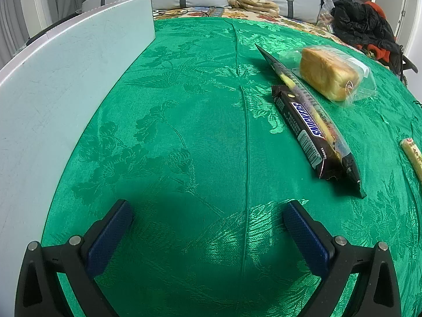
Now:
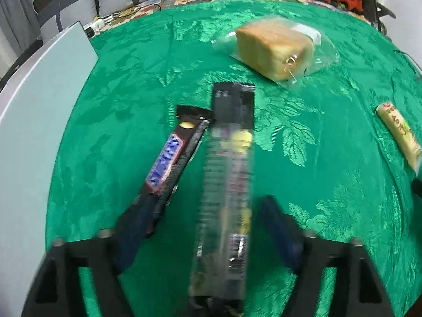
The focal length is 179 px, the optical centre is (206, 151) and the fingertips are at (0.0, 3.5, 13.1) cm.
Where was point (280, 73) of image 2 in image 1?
[337, 93]
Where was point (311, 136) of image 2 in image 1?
[359, 149]
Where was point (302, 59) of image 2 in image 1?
[354, 86]
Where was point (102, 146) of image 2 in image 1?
[166, 110]
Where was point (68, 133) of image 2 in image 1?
[118, 91]
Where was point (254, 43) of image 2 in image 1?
[318, 63]
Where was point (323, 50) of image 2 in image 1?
[366, 85]
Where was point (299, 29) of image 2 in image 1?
[353, 61]
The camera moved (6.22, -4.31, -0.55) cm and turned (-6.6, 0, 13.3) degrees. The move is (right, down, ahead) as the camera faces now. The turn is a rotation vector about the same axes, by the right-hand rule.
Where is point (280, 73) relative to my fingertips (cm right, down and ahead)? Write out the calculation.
Same point in image 1: (337, 93)
Lens distortion: too large to triangulate
Depth by eye ≈ 15.9 cm
Right of the camera ≈ 7.5 cm
Down from the camera ≈ -7.9 cm
Offset = (right, down, depth) - fingertips = (7.5, -7.9, 15.9) - (0.0, 3.5, 13.1) = (7.5, -11.4, 2.8) cm
Between the fingers? no
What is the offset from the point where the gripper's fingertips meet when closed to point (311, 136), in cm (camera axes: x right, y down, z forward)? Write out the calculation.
Same point in image 1: (359, 149)
Lens distortion: too large to triangulate
Depth by eye ≈ 14.2 cm
Right of the camera ≈ 9.4 cm
Down from the camera ≈ -1.3 cm
Offset = (right, down, depth) - fingertips = (9.4, -1.3, 14.2) - (0.0, 3.5, 13.1) = (9.4, -4.8, 1.1) cm
Between the fingers? no
